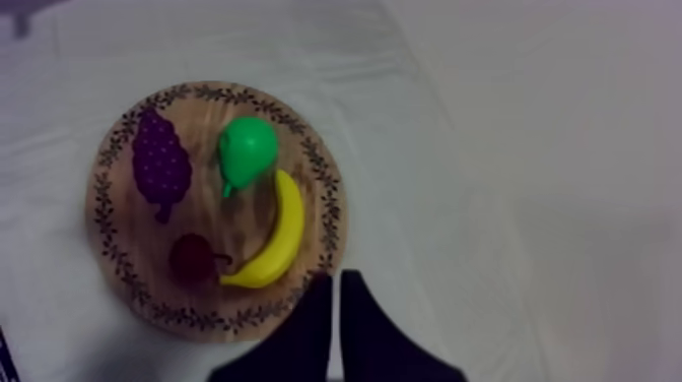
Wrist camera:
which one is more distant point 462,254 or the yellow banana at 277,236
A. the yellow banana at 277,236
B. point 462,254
B.
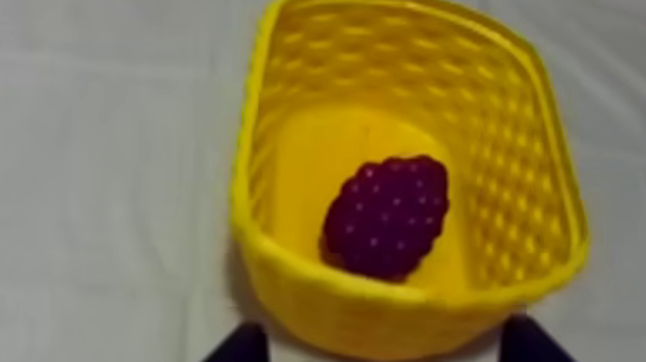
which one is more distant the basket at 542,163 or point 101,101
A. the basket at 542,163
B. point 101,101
B.
